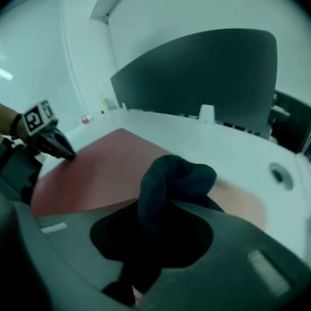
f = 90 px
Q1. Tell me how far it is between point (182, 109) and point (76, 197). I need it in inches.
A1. roughly 14.9 in

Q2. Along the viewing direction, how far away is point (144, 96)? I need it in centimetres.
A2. roughly 38.5 cm

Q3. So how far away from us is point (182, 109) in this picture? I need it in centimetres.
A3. roughly 29.1 cm

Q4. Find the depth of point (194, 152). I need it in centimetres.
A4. roughly 18.3 cm

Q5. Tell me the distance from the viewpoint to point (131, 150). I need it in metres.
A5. roughly 0.214 m

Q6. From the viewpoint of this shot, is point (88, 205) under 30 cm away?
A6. yes

